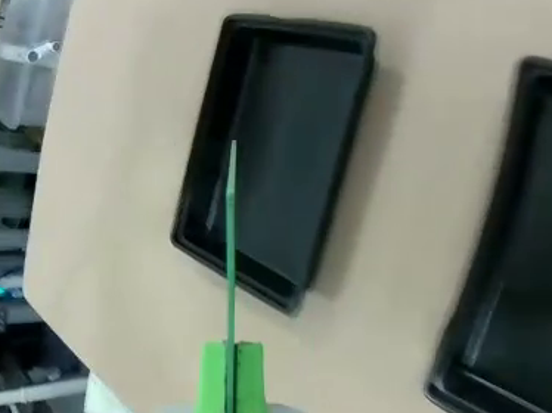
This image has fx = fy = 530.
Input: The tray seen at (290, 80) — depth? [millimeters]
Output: It's about 376 mm away.
